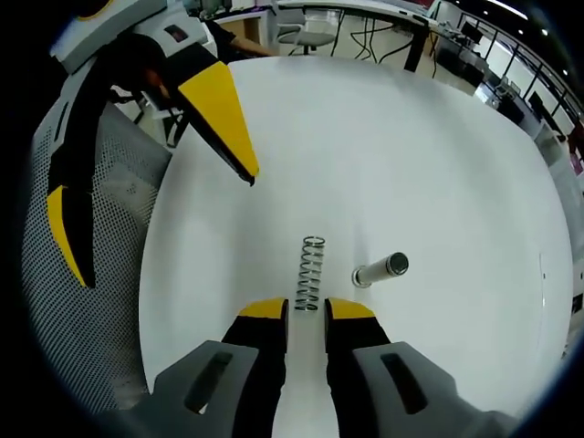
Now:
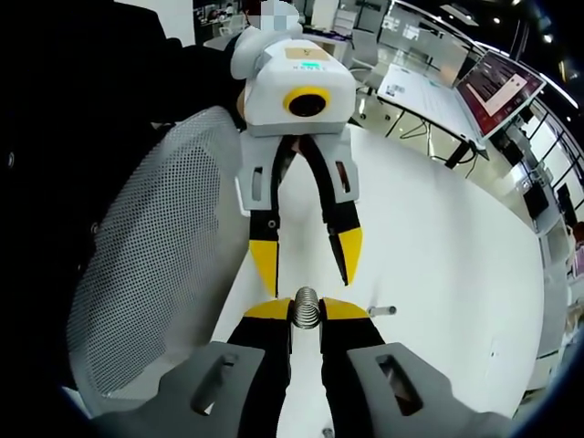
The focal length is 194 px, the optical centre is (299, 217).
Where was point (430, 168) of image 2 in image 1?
[382, 70]
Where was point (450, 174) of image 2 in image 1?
[411, 74]
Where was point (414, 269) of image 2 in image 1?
[412, 182]
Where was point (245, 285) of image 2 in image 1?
[147, 286]
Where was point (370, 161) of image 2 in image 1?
[298, 76]
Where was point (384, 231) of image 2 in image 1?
[339, 139]
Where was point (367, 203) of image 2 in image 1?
[301, 114]
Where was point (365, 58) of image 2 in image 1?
[291, 20]
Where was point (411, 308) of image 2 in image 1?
[433, 248]
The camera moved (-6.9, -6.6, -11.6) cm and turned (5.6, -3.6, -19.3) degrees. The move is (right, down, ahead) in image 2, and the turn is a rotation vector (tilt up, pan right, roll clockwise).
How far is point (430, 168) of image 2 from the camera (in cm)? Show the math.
Same point in image 1: (382, 70)
Lens distortion: too large to triangulate
Estimated depth ≈ 40.6 cm
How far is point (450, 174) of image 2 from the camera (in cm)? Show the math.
Same point in image 1: (411, 74)
Lens distortion: too large to triangulate
Estimated depth ≈ 41.0 cm
